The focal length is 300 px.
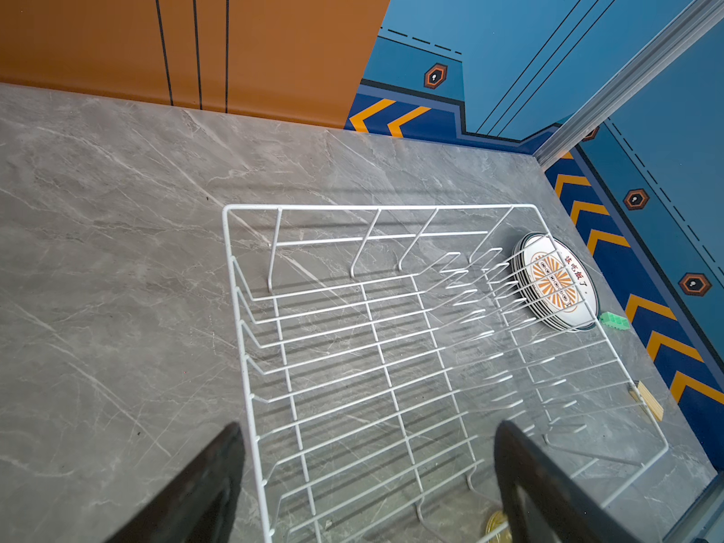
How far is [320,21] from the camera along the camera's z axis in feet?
1.35

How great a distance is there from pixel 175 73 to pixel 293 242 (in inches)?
11.01

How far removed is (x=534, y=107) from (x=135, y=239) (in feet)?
2.56

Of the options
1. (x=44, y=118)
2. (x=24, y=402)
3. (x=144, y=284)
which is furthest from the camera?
(x=44, y=118)

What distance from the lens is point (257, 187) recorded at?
1.403 feet

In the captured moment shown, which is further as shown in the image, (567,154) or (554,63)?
(567,154)

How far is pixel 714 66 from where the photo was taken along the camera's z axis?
0.54 m

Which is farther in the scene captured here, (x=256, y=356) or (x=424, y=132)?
(x=424, y=132)

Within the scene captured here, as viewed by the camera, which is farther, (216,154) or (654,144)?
(654,144)

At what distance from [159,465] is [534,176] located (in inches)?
33.90

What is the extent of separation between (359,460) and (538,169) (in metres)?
0.77

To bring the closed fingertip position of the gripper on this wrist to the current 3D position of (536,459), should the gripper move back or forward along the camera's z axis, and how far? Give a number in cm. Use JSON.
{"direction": "back", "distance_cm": 1.8}

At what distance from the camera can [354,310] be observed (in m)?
0.40

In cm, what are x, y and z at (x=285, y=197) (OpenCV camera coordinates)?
(-10.9, -9.9, 43.8)

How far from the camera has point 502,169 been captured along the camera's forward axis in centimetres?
69.8

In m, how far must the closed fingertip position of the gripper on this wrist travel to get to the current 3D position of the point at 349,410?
0.27

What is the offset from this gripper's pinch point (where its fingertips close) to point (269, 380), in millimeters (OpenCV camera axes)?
(-101, 59, 236)

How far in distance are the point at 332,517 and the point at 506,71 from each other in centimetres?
70.6

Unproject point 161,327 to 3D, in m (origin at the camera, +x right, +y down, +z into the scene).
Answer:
(-0.202, 0.052, 0.315)

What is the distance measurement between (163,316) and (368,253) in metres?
0.26

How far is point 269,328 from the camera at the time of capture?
354mm

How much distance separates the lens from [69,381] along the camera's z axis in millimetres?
273

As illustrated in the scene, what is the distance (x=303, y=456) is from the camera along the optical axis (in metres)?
0.31

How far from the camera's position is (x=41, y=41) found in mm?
353

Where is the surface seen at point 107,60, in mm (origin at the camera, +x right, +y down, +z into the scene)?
(-318, -247, 387)

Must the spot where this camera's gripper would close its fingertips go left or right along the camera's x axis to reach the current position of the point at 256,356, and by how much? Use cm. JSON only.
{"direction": "left", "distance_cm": 11.7}

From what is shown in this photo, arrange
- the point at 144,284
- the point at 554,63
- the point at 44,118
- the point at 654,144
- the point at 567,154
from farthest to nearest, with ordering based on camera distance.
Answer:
the point at 567,154 → the point at 654,144 → the point at 554,63 → the point at 44,118 → the point at 144,284
